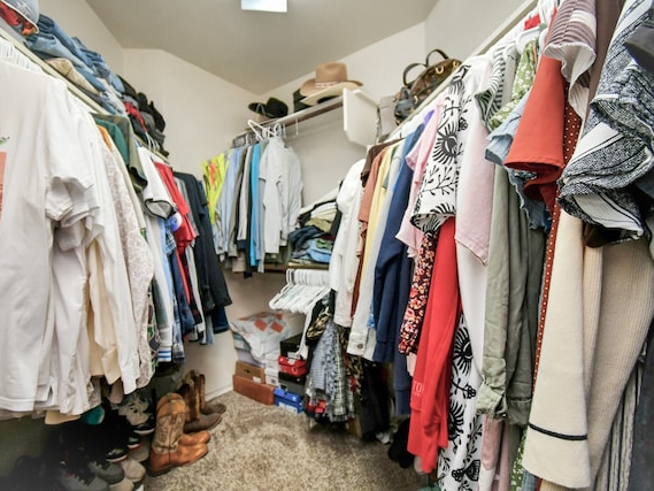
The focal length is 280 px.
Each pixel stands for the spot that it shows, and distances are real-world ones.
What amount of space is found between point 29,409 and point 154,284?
38 cm

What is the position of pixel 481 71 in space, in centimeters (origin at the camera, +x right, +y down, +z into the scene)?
(32, -36, 59)

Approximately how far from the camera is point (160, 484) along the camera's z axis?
3.66ft

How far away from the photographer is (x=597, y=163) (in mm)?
305

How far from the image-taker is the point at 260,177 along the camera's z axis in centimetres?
171

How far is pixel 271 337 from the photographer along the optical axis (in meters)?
1.85

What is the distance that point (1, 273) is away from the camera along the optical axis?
0.51 meters

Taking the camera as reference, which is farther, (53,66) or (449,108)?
(53,66)

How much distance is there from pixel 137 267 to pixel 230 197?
114 centimetres

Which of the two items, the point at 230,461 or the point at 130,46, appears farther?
the point at 130,46

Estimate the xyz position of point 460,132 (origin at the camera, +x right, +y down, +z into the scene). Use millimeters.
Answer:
(287, -243, 611)

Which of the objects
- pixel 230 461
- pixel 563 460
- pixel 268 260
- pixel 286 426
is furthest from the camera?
pixel 268 260

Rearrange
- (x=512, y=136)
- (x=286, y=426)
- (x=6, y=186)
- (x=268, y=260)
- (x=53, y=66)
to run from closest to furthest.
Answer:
(x=512, y=136) < (x=6, y=186) < (x=53, y=66) < (x=286, y=426) < (x=268, y=260)

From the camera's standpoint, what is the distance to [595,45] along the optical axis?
0.36 metres

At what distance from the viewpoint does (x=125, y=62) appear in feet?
5.59

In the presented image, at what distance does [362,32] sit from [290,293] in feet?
5.38

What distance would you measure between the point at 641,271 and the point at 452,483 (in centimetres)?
52

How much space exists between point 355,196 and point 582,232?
796mm

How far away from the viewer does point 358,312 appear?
89 cm

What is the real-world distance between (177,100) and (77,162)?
5.07 ft

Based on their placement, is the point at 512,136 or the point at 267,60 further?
the point at 267,60

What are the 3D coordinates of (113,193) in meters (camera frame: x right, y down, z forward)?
(-0.56, -0.14, 0.70)

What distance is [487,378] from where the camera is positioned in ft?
1.51
